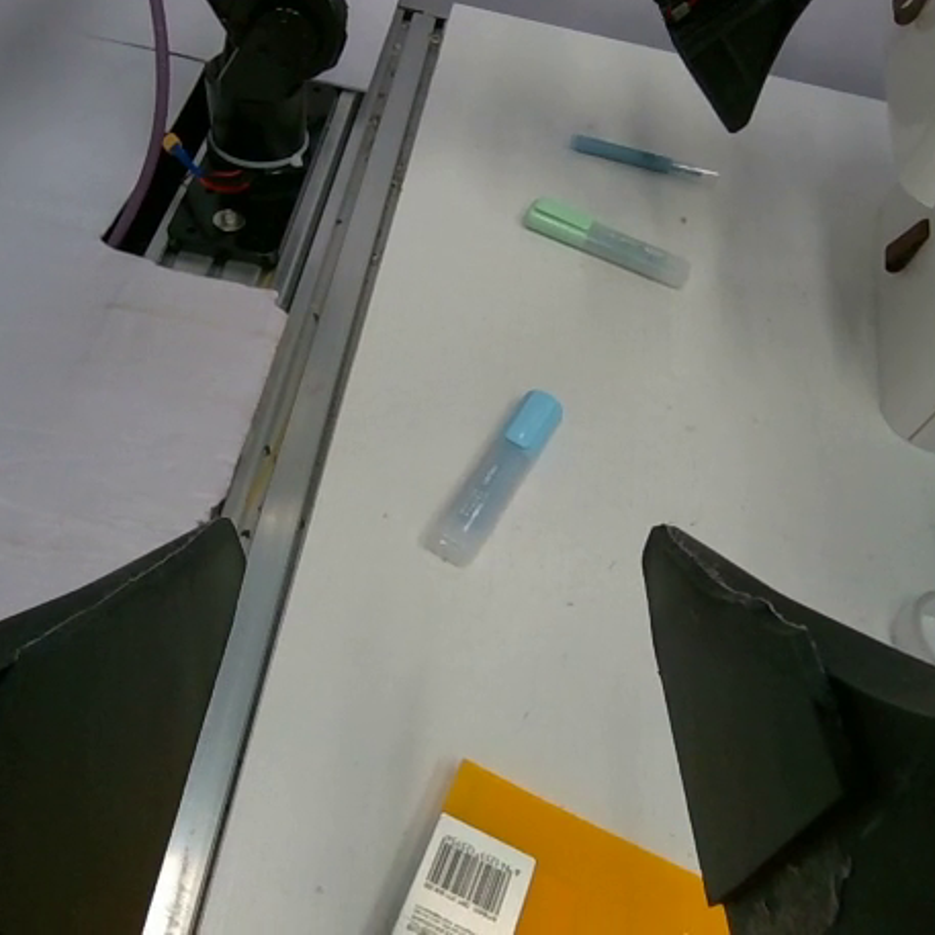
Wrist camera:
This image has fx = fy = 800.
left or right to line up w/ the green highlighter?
right
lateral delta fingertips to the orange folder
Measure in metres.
right by 0.057 metres
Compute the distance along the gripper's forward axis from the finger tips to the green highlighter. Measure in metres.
0.394 metres
